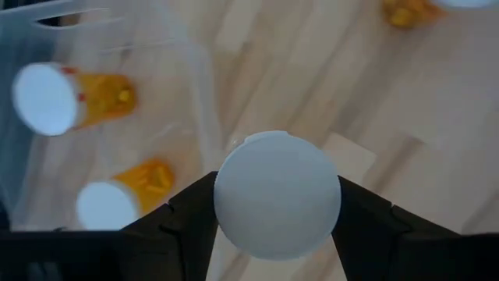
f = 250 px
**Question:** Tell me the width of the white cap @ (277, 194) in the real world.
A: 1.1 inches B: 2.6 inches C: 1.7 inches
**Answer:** C

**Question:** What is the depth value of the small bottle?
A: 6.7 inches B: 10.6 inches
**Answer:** A

